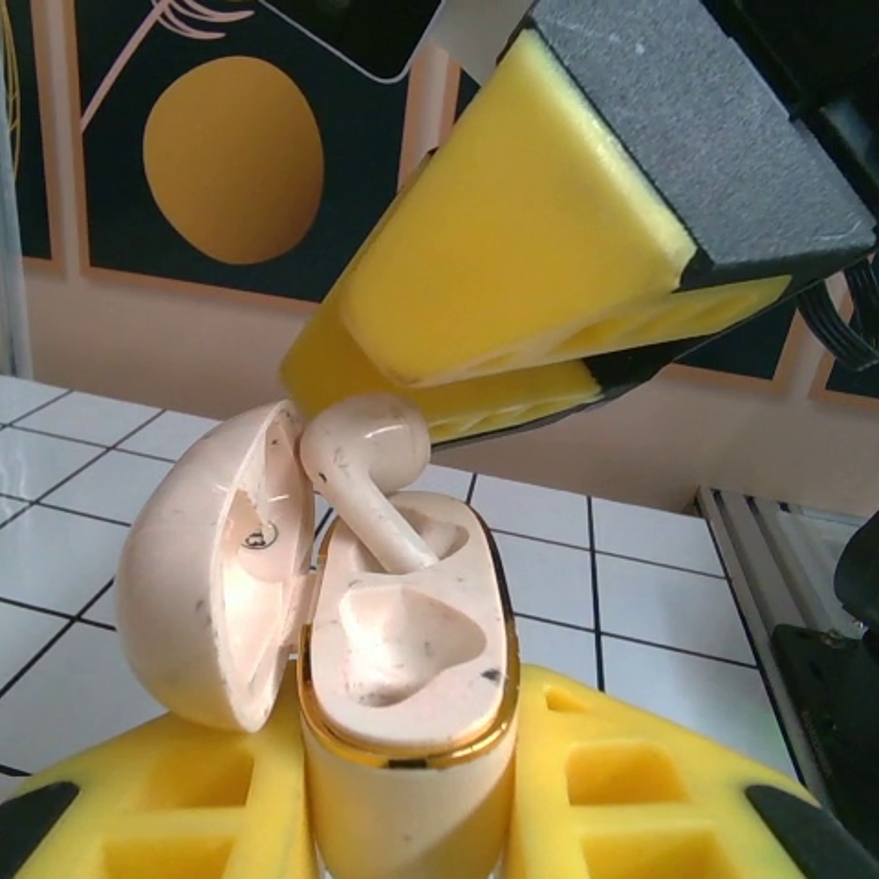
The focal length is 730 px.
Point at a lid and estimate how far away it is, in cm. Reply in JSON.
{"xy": [213, 572], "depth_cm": 6.8}
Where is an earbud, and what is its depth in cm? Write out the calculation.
Pixel: (367, 447)
Opposite edges: (362, 397), (371, 554)
Span in pixels = sqrt((371 - 362)^2 + (554 - 397)^2) = 157 px
Actual span ≈ 2.1 cm
Distance from the camera = focal length * actual span / span in pixels = 730 * 2.1 / 157 = 9.8 cm
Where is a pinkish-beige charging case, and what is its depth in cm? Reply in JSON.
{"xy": [407, 658], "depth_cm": 7.8}
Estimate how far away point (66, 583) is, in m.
0.441
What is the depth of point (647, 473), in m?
0.681
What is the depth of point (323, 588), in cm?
8.3
